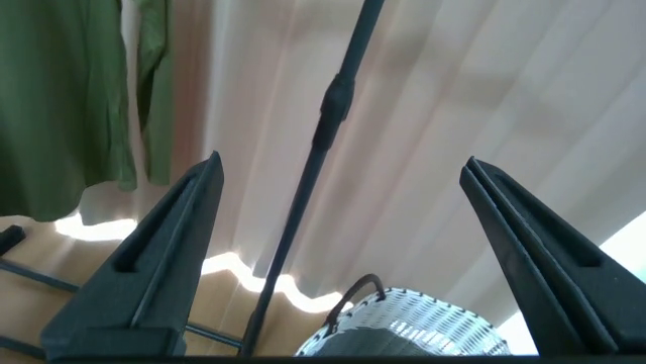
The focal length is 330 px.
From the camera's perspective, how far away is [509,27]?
55.4 centimetres

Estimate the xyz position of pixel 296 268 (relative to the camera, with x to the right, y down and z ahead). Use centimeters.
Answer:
(-7.4, 26.6, 102.1)

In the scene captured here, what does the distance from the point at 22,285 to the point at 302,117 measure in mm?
760

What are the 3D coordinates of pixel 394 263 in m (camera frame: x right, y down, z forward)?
(0.206, 0.224, 0.908)

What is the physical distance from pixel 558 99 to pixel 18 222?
127.8 cm

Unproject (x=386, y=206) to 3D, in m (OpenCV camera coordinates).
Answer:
(0.167, 0.061, 0.831)

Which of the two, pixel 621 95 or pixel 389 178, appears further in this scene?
pixel 389 178

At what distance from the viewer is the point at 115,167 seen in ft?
2.389

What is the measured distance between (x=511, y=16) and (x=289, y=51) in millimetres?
384

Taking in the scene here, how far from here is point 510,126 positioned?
0.641m

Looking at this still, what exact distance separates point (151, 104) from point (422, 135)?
555 millimetres

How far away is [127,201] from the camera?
849mm

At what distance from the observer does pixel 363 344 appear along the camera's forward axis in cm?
71.8

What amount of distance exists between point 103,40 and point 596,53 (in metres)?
0.839

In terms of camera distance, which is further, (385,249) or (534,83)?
(385,249)

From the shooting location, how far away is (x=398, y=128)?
2.281 ft

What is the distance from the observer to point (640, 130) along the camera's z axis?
56.8 cm

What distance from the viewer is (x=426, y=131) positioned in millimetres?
693

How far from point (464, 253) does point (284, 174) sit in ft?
1.608

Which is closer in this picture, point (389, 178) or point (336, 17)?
point (336, 17)

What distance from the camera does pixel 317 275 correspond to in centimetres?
101.3
